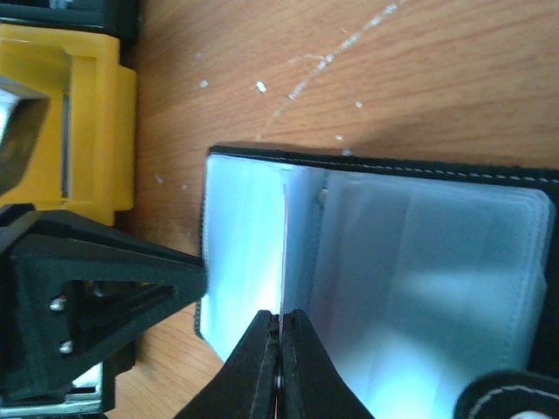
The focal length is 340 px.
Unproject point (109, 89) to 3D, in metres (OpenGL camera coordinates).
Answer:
(-0.107, 0.075, -0.214)

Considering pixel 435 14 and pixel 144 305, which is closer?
pixel 435 14

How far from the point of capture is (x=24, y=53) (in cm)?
22.1

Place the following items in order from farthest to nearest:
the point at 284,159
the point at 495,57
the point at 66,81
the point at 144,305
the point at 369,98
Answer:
1. the point at 66,81
2. the point at 144,305
3. the point at 284,159
4. the point at 369,98
5. the point at 495,57

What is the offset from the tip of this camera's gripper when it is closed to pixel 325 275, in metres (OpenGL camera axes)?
(0.015, 0.009, -0.026)

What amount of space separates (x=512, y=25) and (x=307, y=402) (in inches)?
4.02

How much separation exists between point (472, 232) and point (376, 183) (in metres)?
0.032

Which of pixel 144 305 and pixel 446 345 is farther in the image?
pixel 144 305

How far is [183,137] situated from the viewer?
8.04 inches

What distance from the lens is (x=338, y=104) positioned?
0.126 m

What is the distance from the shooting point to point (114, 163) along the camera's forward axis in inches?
8.91

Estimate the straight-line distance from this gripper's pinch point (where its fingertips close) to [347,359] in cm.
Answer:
3.4

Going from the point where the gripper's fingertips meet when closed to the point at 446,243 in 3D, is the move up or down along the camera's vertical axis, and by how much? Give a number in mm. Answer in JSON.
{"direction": "up", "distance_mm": 23}

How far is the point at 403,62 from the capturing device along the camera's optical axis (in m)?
0.109

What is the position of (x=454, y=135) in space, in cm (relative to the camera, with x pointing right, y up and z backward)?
(5.1, 2.1, -9.8)

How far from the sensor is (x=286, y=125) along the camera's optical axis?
145 mm

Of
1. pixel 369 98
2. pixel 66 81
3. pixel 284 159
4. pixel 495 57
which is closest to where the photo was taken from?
pixel 495 57

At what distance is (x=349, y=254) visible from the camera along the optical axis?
11.5 cm

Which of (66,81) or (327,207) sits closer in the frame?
(327,207)

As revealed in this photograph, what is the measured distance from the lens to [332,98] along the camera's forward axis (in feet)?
0.421

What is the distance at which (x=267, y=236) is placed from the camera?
0.452ft

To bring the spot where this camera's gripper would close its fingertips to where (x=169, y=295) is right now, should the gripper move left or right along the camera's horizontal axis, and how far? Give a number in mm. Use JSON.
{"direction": "left", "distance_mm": 54}

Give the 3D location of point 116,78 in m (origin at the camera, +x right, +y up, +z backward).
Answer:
(-0.106, 0.084, -0.221)

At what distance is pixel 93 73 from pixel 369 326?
0.700 ft

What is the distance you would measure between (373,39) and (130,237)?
143mm

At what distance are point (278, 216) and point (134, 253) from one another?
0.071m

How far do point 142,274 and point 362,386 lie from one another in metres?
0.101
